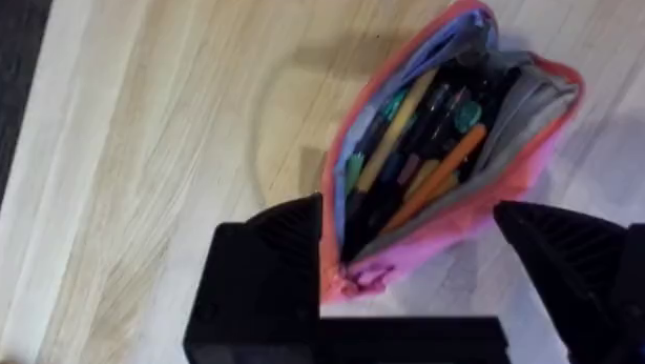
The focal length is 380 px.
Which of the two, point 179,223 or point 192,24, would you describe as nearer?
point 192,24

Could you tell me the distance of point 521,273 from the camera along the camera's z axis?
0.968 feet

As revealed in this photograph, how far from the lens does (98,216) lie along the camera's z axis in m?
0.36

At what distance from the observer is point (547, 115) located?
20.5 centimetres

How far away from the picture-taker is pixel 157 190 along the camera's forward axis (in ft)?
1.14

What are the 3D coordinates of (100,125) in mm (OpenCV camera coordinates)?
(-202, -51, 349)

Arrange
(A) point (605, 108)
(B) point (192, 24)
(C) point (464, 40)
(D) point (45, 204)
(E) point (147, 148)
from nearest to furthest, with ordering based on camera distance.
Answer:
(C) point (464, 40) < (A) point (605, 108) < (B) point (192, 24) < (E) point (147, 148) < (D) point (45, 204)

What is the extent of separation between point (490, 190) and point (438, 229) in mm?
37

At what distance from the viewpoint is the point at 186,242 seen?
0.35 metres

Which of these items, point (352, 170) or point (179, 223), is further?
point (179, 223)

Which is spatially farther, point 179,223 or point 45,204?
point 45,204

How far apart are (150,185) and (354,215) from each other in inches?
7.83

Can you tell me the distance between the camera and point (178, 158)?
1.109ft

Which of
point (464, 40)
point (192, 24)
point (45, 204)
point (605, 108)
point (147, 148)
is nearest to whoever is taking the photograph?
point (464, 40)

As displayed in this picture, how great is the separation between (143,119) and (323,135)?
163 mm

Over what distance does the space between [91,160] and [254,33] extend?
0.635 feet

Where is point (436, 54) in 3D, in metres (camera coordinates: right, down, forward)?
(0.073, -0.081, 0.244)

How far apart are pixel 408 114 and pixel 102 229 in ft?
0.98

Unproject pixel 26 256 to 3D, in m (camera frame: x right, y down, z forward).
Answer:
(-0.298, 0.075, 0.385)

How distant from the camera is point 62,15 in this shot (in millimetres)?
341

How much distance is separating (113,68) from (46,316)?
261 mm

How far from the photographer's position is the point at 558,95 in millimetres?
204

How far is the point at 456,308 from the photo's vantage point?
0.31 metres
